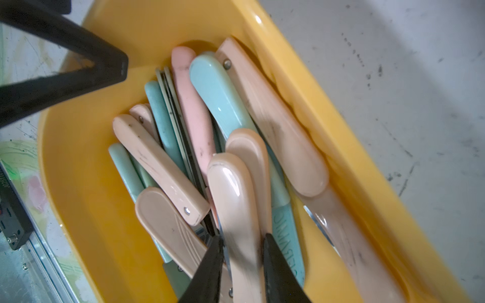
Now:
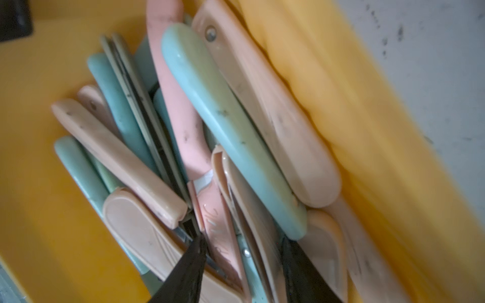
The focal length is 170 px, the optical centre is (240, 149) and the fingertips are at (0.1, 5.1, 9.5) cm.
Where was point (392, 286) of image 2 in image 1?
[384, 276]
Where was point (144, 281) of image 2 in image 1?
[165, 269]
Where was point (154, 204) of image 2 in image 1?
[182, 200]
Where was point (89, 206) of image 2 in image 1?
[130, 199]
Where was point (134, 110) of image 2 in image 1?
[174, 125]
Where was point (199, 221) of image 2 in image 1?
[215, 218]
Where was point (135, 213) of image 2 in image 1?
[165, 207]
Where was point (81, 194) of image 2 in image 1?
[125, 189]
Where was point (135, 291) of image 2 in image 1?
[157, 277]
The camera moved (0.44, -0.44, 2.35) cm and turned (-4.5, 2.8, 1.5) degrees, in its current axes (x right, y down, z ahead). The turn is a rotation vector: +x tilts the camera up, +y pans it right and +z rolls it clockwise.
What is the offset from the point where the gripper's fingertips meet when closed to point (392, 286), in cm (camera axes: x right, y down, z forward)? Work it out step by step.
In image 1: (384, 276)
Lens distortion: small
Corrected for the turn = (384, 276) rotated by (4.5, -2.8, -1.5) degrees = (366, 249)
Disparity in y = 249 - 286 = -37 px
Pixels from centre = 249 - 149 = 100 px
Depth = (focal length * move down - pixels from centre * move ahead) / disparity = (170 * (-0.44) - 100 * 2.35) / (-37) = (-74.8 - 235) / (-37) = -309.8 / (-37) = 8.4 cm
Right of the camera: about 7.5 cm
Down from the camera: about 6.3 cm
From the fingertips = (right, down, depth) - fingertips = (7.5, 6.3, 8.4) - (0.1, 5.1, 9.5) = (7.4, 1.2, -1.1) cm
Would the fingertips close on that exact spot? no
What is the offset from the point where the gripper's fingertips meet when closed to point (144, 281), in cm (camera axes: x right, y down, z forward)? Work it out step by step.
In image 1: (165, 269)
Lens distortion: small
Corrected for the turn = (165, 269) rotated by (4.5, -2.8, -1.5) degrees = (162, 254)
Disparity in y = 254 - 281 = -27 px
Pixels from centre = 254 - 149 = 105 px
Depth = (focal length * move down - pixels from centre * move ahead) / disparity = (170 * (-0.44) - 105 * 2.35) / (-27) = (-74.8 - 246.75) / (-27) = -321.55 / (-27) = 11.9 cm
Right of the camera: about -6.7 cm
Down from the camera: about 8.7 cm
From the fingertips = (right, down, depth) - fingertips = (-6.7, 8.7, 11.9) - (0.1, 5.1, 9.5) = (-6.8, 3.6, 2.4) cm
Would the fingertips close on that exact spot? no
